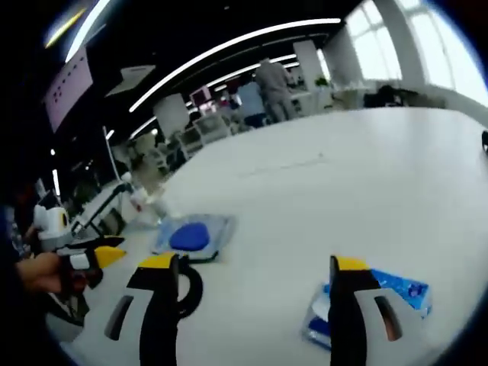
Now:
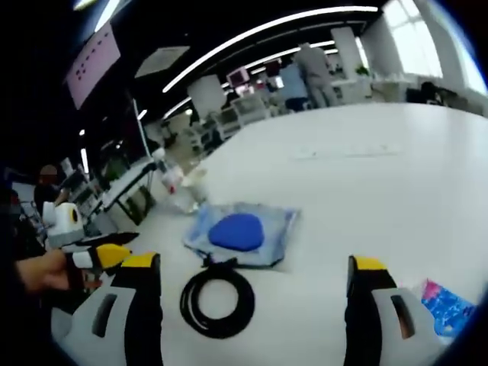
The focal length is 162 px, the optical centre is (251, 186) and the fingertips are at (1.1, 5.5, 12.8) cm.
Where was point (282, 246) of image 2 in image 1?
[219, 244]
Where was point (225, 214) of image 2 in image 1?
[181, 224]
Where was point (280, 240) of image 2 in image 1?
[219, 240]
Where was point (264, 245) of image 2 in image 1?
[208, 245]
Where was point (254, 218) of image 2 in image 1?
[202, 225]
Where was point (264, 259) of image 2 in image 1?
[207, 254]
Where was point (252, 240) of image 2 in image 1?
[200, 242]
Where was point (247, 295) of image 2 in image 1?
[196, 282]
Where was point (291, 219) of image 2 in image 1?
[228, 223]
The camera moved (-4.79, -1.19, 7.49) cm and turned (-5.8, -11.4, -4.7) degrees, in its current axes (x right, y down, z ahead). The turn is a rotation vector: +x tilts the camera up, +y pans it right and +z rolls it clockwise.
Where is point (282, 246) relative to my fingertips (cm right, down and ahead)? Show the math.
Match in image 1: (219, 244)
Lens distortion: too large to triangulate
Depth by eye ~ 19.3 cm
Right of the camera ~ 3.9 cm
Down from the camera ~ 7.7 cm
Offset = (right, down, depth) - fingertips = (3.9, 7.7, 19.3) - (1.1, 5.5, 12.8) = (2.8, 2.2, 6.5) cm
Between the fingers? no
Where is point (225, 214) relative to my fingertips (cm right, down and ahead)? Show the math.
Match in image 1: (181, 224)
Lens distortion: too large to triangulate
Depth by eye ~ 31.9 cm
Right of the camera ~ -5.3 cm
Down from the camera ~ 5.7 cm
Offset = (right, down, depth) - fingertips = (-5.3, 5.7, 31.9) - (1.1, 5.5, 12.8) = (-6.4, 0.2, 19.1) cm
Between the fingers? no
